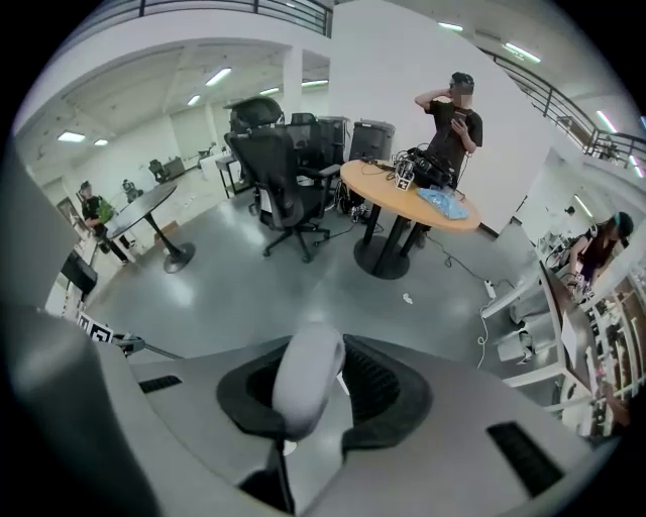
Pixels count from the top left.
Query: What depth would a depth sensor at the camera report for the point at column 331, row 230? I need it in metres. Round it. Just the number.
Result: 1.7
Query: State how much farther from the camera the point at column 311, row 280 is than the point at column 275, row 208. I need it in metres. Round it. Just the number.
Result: 0.3
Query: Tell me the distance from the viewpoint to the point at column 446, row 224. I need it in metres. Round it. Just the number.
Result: 0.6
